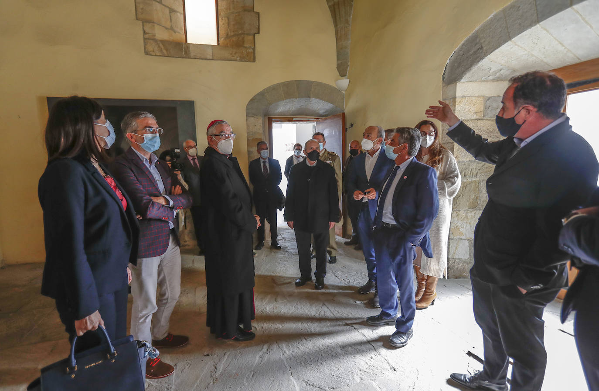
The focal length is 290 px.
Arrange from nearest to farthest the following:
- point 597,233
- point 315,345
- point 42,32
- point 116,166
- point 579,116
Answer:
1. point 597,233
2. point 116,166
3. point 315,345
4. point 579,116
5. point 42,32

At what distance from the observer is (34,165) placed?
4.27 m

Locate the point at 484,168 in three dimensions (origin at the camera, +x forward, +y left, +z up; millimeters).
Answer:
(3170, -2033, 295)

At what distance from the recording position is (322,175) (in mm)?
3189

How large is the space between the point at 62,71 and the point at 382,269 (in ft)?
16.8

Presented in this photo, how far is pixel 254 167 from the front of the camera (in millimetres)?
4715

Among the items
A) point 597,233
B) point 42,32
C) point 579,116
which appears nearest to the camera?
point 597,233

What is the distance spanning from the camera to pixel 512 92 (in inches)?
56.7

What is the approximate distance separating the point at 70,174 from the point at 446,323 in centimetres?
287

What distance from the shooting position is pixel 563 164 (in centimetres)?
125

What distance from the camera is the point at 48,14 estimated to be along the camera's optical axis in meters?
4.09

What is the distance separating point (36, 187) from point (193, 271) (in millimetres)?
2853

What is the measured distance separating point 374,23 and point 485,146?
338 cm

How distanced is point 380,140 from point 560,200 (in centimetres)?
196

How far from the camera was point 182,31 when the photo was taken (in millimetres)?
4922

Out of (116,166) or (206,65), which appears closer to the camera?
(116,166)

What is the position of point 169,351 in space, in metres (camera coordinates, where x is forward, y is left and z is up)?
(2.24, 1.01, -1.21)

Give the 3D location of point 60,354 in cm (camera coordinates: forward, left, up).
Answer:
(224, 186, -124)

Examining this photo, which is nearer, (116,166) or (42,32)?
(116,166)

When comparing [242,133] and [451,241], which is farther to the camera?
[242,133]

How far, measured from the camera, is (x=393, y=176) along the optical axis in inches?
93.5

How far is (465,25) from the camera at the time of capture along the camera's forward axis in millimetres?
2855

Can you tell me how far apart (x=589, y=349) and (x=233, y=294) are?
1.93m
